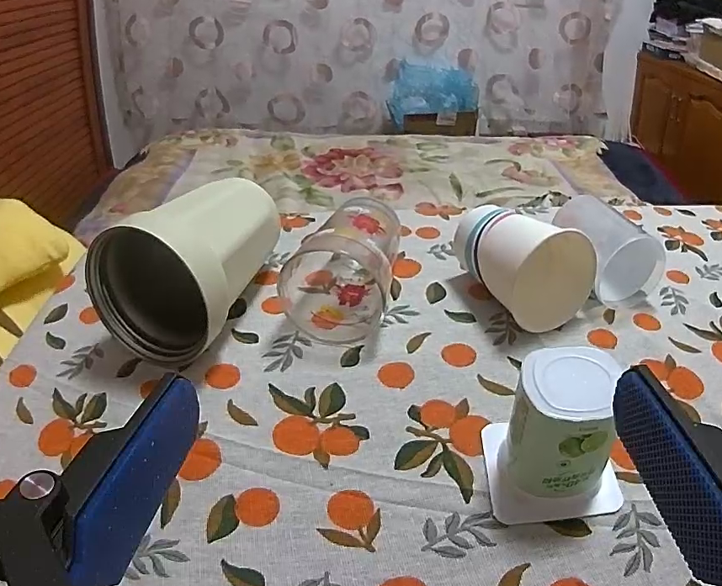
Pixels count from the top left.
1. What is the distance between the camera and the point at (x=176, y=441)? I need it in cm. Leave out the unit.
10.5
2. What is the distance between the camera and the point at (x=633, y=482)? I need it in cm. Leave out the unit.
22.0
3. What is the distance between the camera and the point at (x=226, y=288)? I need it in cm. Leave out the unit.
29.6
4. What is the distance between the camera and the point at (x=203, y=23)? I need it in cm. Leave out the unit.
191.9
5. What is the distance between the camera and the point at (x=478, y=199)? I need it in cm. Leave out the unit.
114.5
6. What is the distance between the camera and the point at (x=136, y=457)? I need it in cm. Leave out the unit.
8.7
